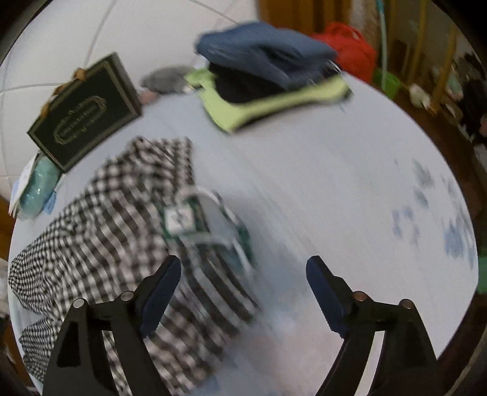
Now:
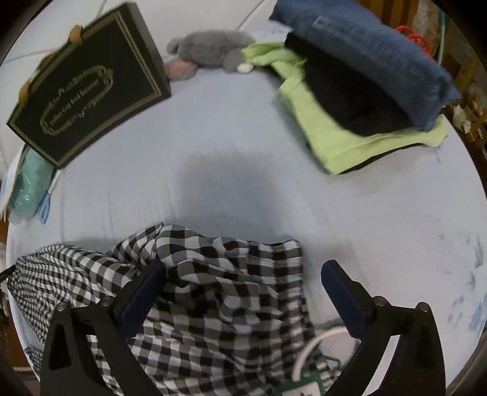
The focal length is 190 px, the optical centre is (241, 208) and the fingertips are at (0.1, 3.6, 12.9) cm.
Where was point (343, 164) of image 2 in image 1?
[232, 123]
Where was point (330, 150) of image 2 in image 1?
[223, 119]
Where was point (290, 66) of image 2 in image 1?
[209, 81]
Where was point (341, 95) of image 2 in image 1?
[228, 86]
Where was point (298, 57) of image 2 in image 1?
[213, 73]
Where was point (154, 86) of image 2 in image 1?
[131, 109]
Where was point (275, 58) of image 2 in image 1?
[202, 78]
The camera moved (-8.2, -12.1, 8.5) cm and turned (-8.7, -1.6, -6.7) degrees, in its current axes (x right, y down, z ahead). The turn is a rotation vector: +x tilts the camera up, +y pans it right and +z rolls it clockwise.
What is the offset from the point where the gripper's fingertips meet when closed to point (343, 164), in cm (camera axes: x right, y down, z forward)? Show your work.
Match in image 1: (232, 123)
Lens distortion: too large to triangulate
Depth ≈ 15.0 cm
Right of the camera ≈ 9.3 cm
Down from the camera ≈ -4.0 cm
Offset = (right, down, depth) − fingertips = (9.3, -4.0, 15.0) − (0.1, 3.6, 12.9) = (9.2, -7.6, 2.1) cm
If I closed now, would that point be between the fingertips? no
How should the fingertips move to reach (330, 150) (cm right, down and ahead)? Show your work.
Match in image 1: (223, 119)
Lens distortion: too large to triangulate
Depth ≈ 15.2 cm
Right of the camera ≈ 8.1 cm
Down from the camera ≈ -5.3 cm
Offset = (right, down, depth) − fingertips = (8.1, -5.3, 15.2) − (0.1, 3.6, 12.9) = (8.0, -8.9, 2.3) cm
If I closed now, would that point be between the fingertips? no
